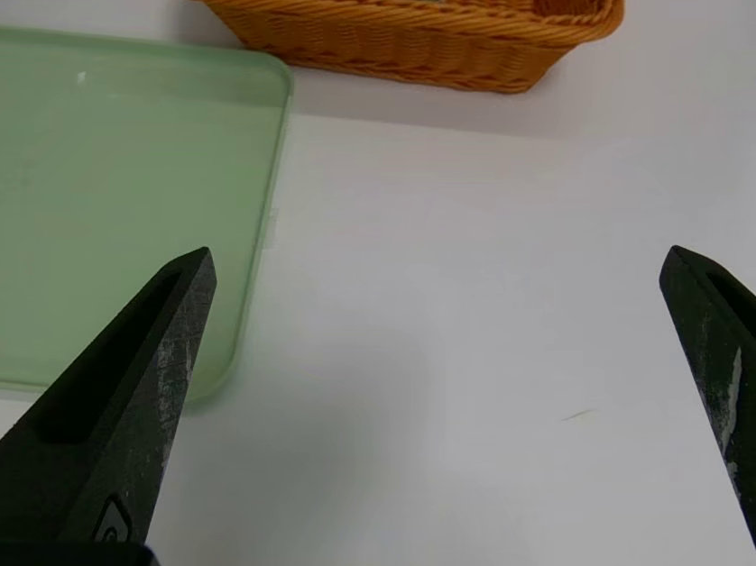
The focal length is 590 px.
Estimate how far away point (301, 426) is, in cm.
32.9
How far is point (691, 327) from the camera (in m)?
0.109
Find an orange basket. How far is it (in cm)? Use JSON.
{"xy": [483, 41], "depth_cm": 37.9}
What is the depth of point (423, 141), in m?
0.422
